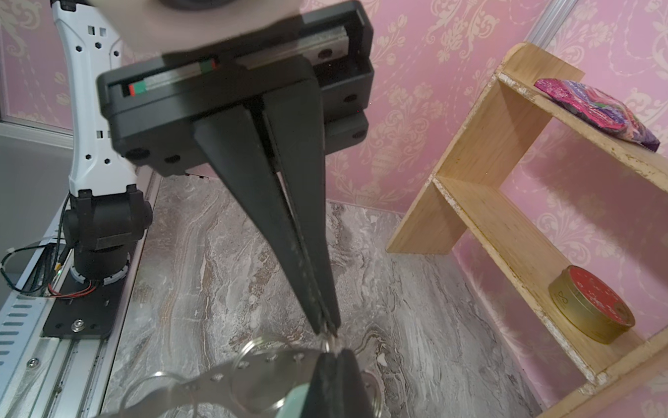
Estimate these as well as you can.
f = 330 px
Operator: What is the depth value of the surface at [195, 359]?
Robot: 18.2 inches.
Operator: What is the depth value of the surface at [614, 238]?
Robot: 23.5 inches.
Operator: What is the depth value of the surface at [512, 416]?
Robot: 23.9 inches.
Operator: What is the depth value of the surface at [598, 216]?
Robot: 24.5 inches.
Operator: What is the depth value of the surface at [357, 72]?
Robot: 5.3 inches.
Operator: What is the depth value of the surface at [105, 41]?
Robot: 13.9 inches.
